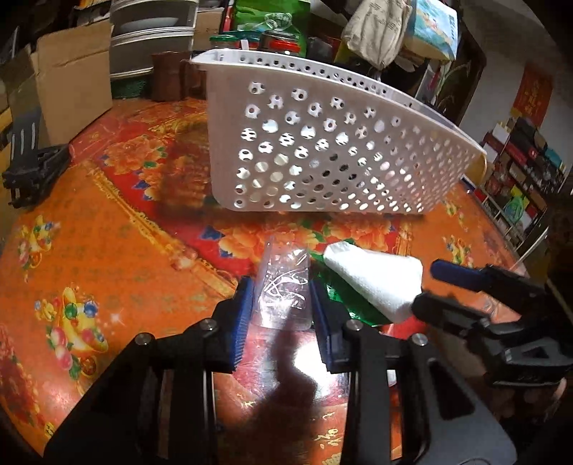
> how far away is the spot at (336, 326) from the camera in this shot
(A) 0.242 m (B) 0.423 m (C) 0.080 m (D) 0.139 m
(C)
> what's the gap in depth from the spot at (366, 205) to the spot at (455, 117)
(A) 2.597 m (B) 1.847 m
(B)
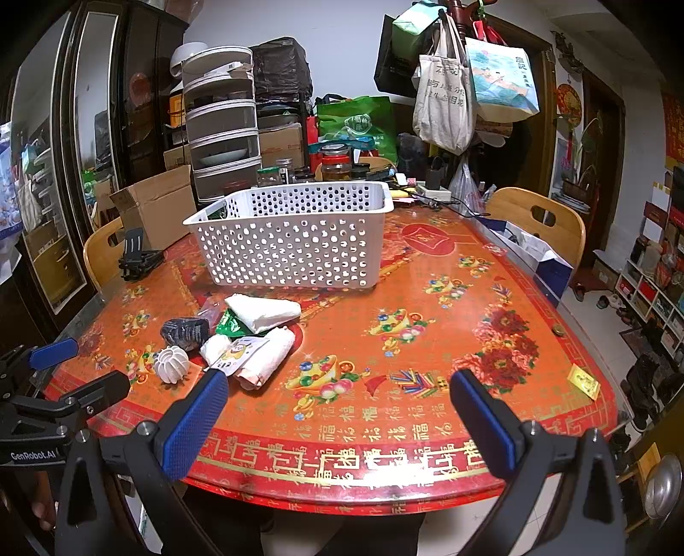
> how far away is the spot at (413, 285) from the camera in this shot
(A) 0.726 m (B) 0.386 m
(B)
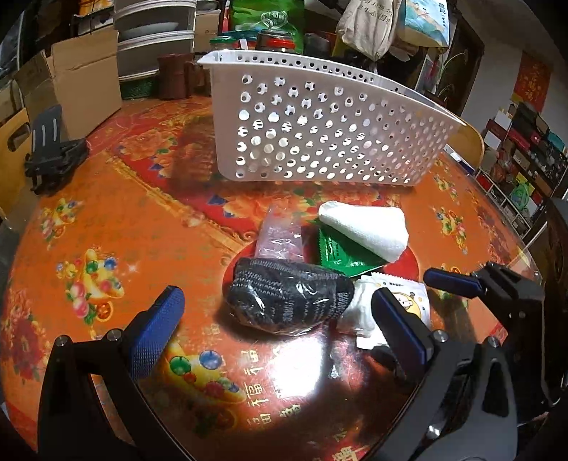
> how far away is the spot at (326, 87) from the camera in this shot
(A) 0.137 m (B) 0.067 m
(A)
